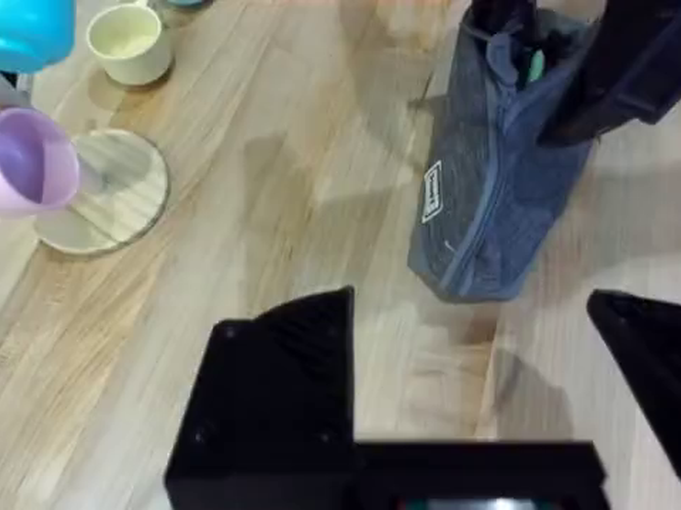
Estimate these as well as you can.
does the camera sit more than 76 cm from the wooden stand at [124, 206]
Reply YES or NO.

NO

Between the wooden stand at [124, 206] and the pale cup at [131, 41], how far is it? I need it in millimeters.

142 mm

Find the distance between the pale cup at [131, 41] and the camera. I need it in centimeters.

41.4 cm

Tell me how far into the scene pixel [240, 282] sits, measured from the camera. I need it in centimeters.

35.2 cm

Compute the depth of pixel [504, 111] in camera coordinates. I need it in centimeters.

28.0 cm

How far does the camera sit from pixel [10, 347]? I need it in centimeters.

34.0 cm

